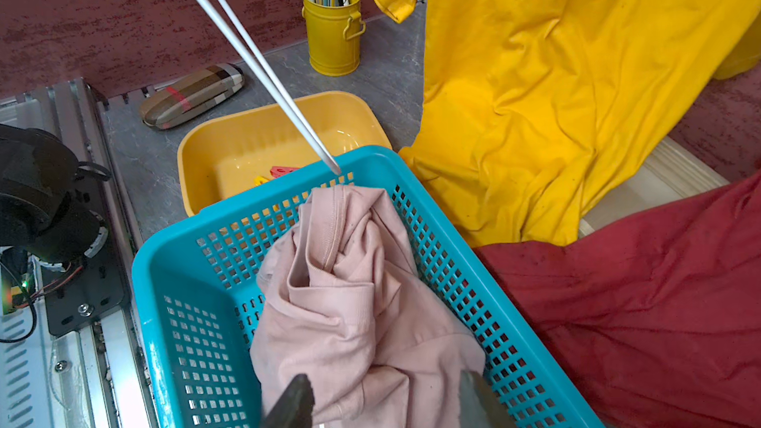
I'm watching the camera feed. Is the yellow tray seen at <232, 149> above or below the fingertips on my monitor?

above

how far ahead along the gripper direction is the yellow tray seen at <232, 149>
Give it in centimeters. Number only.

38.4

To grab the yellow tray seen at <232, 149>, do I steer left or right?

left

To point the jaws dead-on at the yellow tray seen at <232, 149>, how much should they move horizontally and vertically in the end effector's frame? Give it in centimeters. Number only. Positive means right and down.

-21.0, 5.9

